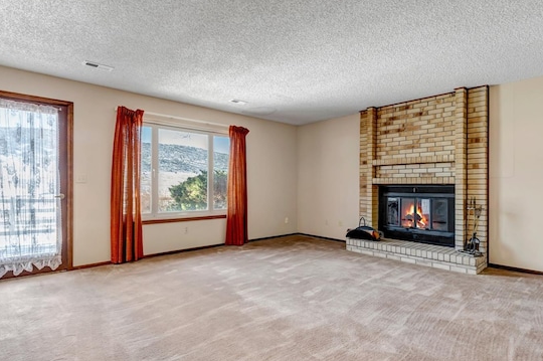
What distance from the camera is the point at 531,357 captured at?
2.16 m

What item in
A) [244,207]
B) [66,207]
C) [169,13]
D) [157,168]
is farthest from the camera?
[244,207]

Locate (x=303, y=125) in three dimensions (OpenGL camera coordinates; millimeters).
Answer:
(709, 1269, -7146)

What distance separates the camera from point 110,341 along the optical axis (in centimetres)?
217

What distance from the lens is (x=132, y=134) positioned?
178 inches

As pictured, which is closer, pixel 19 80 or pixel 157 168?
pixel 19 80

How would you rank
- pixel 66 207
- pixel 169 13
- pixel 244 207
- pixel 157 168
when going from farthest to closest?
pixel 244 207 > pixel 157 168 > pixel 66 207 > pixel 169 13

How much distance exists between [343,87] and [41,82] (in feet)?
13.3

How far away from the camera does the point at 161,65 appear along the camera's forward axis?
11.7ft

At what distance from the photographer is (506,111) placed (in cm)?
446

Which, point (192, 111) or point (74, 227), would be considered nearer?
point (74, 227)

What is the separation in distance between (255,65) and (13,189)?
10.8 ft

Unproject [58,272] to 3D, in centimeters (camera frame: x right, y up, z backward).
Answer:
(-280, -120, -385)

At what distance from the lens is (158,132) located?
16.3 ft

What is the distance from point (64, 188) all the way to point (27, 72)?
1.51m

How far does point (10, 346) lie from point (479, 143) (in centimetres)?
569

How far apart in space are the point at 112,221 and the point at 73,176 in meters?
0.81

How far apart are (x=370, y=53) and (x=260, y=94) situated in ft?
6.03

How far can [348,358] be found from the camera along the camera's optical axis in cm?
206

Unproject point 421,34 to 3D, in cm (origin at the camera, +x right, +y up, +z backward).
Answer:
(138, 135, -296)

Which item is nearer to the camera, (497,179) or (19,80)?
(19,80)

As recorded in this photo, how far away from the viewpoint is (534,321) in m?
2.72

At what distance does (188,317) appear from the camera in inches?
103
